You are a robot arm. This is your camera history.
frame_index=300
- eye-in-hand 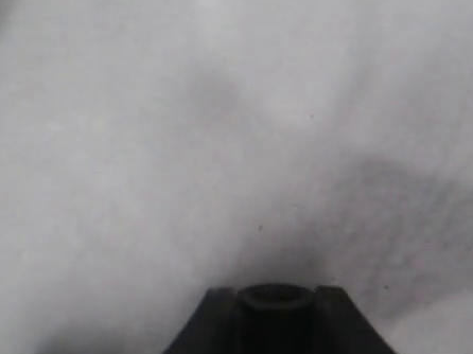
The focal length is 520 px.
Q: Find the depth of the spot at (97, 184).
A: 12.3 centimeters
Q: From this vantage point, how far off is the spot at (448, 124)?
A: 12.3 centimeters
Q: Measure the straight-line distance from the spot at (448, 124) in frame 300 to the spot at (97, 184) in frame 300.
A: 8.4 centimeters
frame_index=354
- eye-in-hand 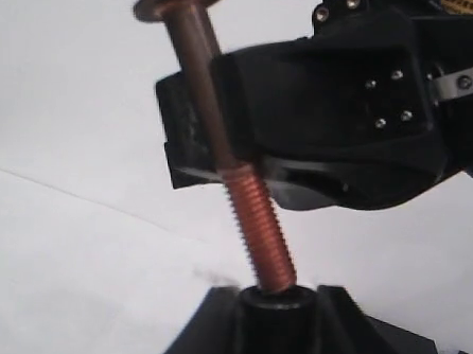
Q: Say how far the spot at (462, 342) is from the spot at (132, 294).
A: 43.4 centimeters
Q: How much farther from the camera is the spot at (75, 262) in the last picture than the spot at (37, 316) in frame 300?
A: 50.3 centimeters
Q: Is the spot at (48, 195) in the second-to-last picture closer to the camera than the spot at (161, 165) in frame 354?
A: yes
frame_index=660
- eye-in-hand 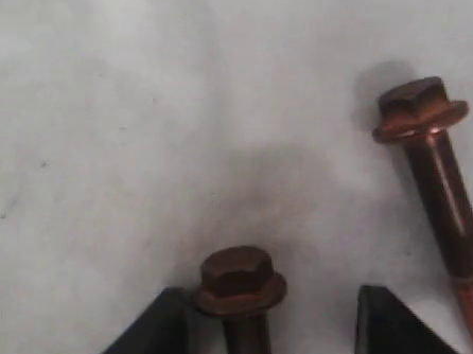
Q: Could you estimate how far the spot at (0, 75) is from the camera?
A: 11.5 centimeters
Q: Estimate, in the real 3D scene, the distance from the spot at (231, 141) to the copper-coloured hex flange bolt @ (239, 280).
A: 3.2 centimeters
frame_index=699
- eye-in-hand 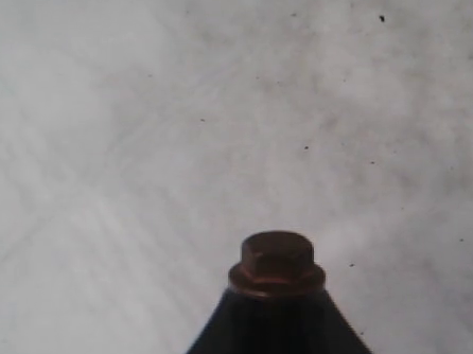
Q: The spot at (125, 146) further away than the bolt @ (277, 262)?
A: yes
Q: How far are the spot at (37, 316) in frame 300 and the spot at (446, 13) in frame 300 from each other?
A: 11.9 centimeters
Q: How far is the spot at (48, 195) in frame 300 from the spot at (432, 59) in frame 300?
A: 9.5 centimeters
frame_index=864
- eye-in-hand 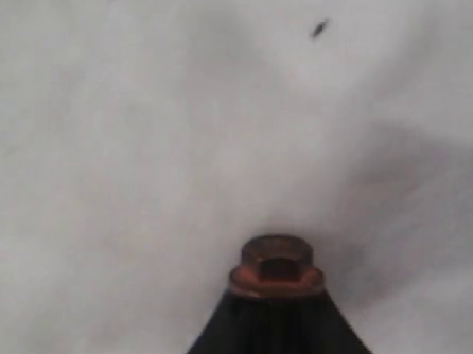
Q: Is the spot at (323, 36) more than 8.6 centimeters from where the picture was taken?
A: yes
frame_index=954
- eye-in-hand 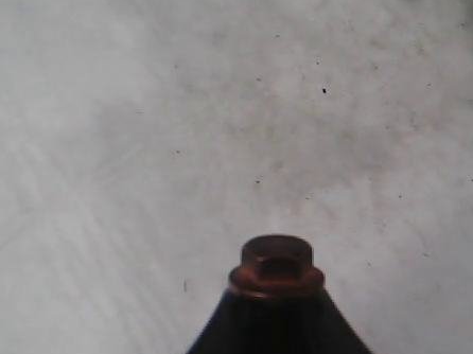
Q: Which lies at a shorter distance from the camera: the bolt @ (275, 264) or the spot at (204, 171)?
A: the bolt @ (275, 264)
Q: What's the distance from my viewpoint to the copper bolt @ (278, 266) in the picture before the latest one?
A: 10.7 centimeters
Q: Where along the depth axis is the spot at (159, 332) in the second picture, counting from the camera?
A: 56.5 centimeters
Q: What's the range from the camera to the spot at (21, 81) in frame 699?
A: 23.3 centimeters
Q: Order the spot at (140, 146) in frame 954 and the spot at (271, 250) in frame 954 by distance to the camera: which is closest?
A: the spot at (271, 250) in frame 954
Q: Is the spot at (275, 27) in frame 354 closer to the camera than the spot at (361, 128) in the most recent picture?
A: no
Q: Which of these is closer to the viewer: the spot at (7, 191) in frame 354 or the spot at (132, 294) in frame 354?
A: the spot at (132, 294) in frame 354
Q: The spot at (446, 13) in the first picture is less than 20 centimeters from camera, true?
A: yes
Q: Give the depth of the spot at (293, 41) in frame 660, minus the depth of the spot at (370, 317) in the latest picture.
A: -15.0 centimeters
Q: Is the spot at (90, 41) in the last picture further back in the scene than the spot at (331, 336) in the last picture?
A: yes
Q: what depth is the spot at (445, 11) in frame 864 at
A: 11.2 centimeters
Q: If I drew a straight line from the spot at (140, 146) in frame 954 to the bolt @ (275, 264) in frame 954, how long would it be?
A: 19.0 centimeters
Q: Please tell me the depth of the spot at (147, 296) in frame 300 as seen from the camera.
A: 12.5 centimeters
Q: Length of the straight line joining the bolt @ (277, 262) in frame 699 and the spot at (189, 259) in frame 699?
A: 12.3 centimeters
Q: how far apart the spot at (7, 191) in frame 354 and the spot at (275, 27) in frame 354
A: 41.2 centimeters
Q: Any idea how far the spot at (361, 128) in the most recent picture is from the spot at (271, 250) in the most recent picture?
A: 19.1 centimeters
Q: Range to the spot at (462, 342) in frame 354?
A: 68.1 centimeters
